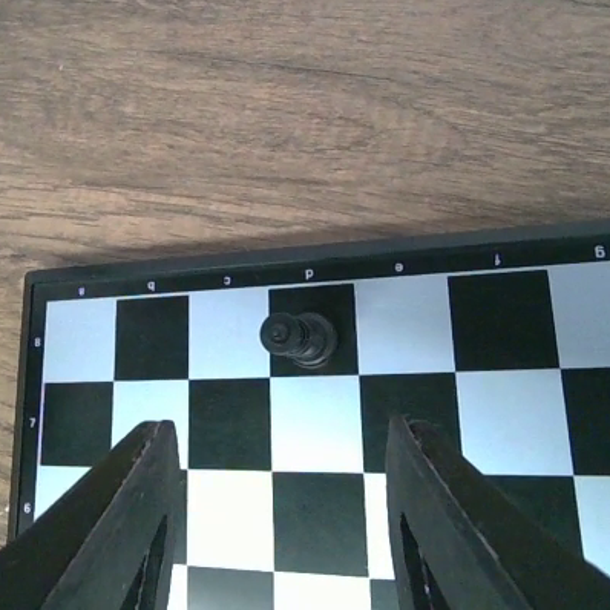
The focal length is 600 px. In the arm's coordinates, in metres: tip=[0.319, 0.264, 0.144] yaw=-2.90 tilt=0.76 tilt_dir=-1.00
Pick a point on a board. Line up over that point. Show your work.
Board: pixel (586, 357)
Spot straight below the gripper: (379, 434)
Gap right in the picture ≈ 0.066 m
Gap up in the picture ≈ 0.024 m
Picture right, in the arm's axes = (cos(yaw), sin(yaw)) = (cos(-2.90), sin(-2.90)) = (-0.971, -0.239)
Picture up, in the arm's axes = (-sin(yaw), cos(yaw)) = (0.239, -0.971)
Move = gap right × picture right + gap up × picture up = 0.066 × (-0.971, -0.239) + 0.024 × (0.239, -0.971) = (-0.058, -0.039) m
Target = tip + move = (0.319, 0.264) + (-0.058, -0.039) = (0.261, 0.225) m
Length of the move = √((-0.058)² + (-0.039)²) = 0.070 m
Lined up before the move (within 0.02 m)? 0.070 ≥ 0.02, so no
